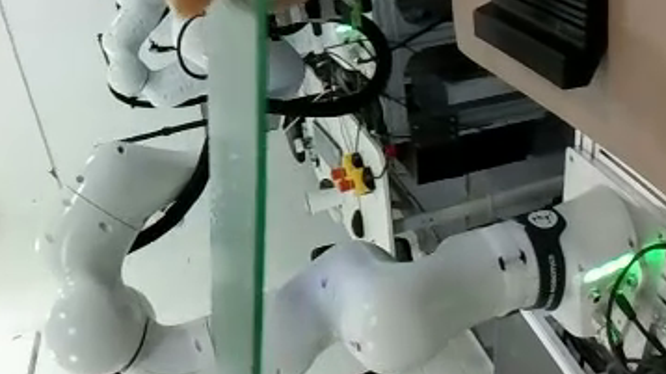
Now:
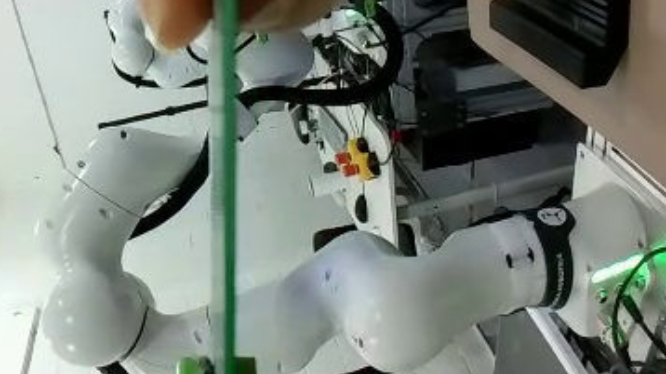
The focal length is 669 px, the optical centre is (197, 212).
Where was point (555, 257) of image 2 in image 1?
[547, 258]
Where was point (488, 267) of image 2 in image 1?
[481, 270]
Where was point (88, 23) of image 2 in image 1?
[81, 48]
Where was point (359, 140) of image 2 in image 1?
[354, 155]
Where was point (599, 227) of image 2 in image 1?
[590, 228]
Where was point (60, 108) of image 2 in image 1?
[56, 132]
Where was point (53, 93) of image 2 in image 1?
[48, 117]
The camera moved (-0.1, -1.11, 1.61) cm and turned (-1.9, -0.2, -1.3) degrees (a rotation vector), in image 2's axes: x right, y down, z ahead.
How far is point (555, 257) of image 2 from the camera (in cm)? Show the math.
Match in image 1: (547, 258)
Lens distortion: too large to triangulate
Depth ≈ 69.2 cm
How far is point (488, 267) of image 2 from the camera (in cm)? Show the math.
Match in image 1: (481, 270)
Lens distortion: too large to triangulate
Depth ≈ 70.8 cm
